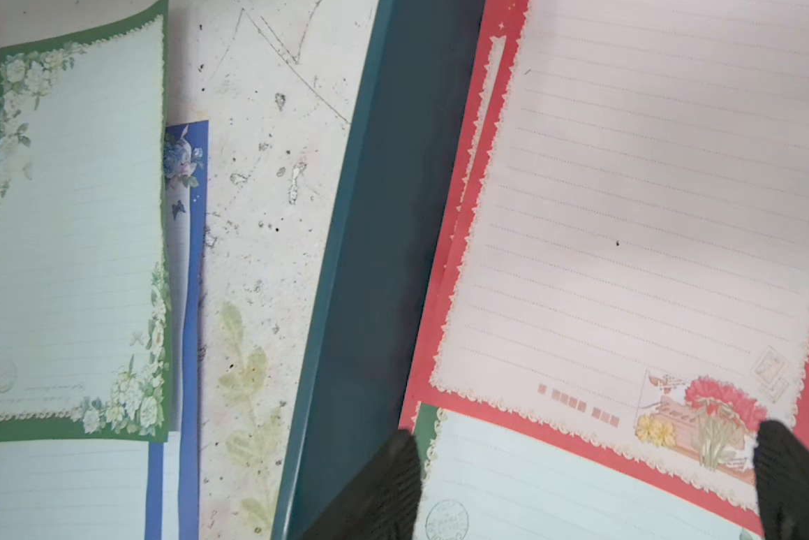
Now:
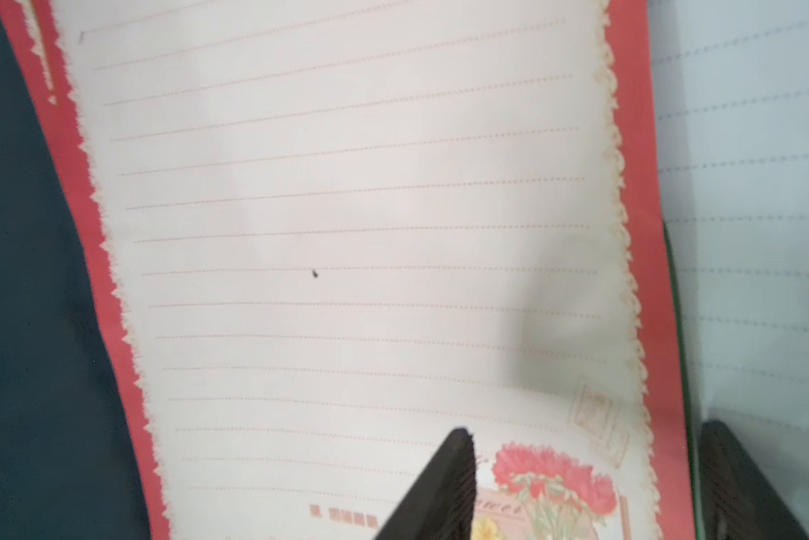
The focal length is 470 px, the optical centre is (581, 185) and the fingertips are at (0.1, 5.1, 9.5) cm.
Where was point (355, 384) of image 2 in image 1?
[613, 314]
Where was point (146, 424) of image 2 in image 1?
[451, 295]
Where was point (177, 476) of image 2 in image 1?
[455, 336]
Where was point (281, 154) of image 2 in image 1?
[626, 175]
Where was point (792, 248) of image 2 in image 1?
out of view
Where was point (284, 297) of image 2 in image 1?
[589, 250]
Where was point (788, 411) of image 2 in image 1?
out of view
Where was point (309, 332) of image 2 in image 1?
[595, 275]
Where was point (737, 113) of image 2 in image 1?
out of view
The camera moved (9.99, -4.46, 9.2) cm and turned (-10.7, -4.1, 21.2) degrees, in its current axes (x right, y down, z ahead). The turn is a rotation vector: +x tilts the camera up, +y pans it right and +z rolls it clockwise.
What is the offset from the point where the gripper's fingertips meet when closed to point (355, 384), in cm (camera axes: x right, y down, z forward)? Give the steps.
Match in image 1: (613, 314)
Lens distortion: small
Corrected for the turn = (613, 314) rotated by (10.7, 4.1, -21.2) degrees = (673, 200)
Disparity in x = 673 - 355 = 318 px
Pixels from centre = 673 - 581 = 92 px
Depth = (focal length * move right - pixels from centre * move ahead) / disparity = (470 * 9.99 - 92 * 9.2) / 318 = (4695.3 - 846.4) / 318 = 3848.9 / 318 = 12.1 cm
Right of the camera: about -5.8 cm
Down from the camera: about 4.8 cm
From the fingertips = (right, down, depth) - fingertips = (-5.8, 4.8, 12.1) - (0.1, 5.1, 9.5) = (-5.9, -0.3, 2.6) cm
Is that point where the fingertips would close? no
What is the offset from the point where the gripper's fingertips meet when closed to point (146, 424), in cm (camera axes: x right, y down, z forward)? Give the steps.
Match in image 1: (451, 295)
Lens distortion: small
Corrected for the turn = (451, 295) rotated by (10.7, 4.1, -21.2) degrees = (520, 238)
Disparity in x = 520 - 146 = 374 px
Pixels from centre = 520 - 581 = -61 px
Depth = (focal length * move right - pixels from centre * move ahead) / disparity = (470 * 9.99 - (-61) * 9.2) / 374 = (4695.3 - (-561.2)) / 374 = 5256.5 / 374 = 14.1 cm
Right of the camera: about -13.1 cm
Down from the camera: about 6.7 cm
From the fingertips = (right, down, depth) - fingertips = (-13.1, 6.7, 14.1) - (0.1, 5.1, 9.5) = (-13.2, 1.6, 4.6) cm
Is that point where the fingertips would close? no
